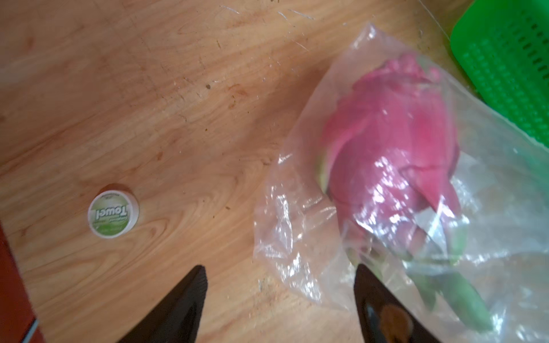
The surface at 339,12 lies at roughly 23.9 centimeters from the camera.
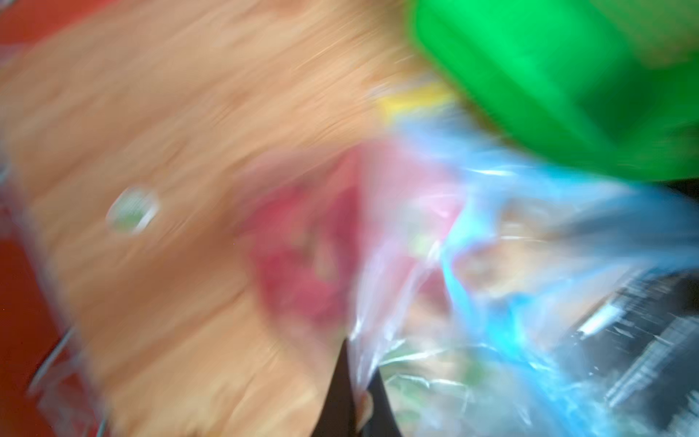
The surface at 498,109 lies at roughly 31.0 centimeters from the camera.
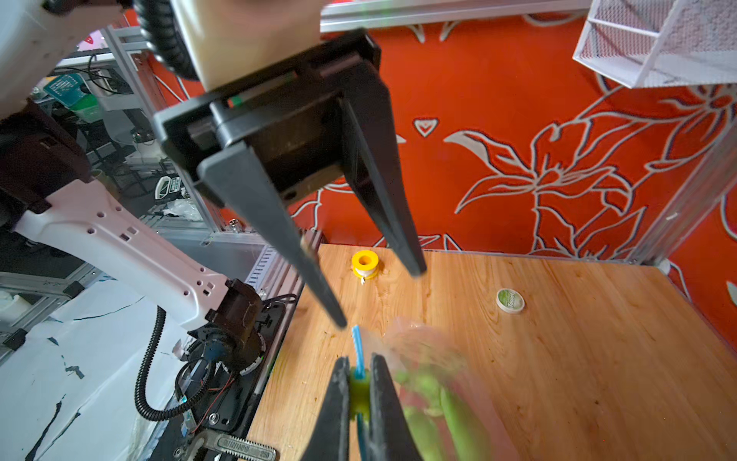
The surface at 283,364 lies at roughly 43.8 centimeters from the camera.
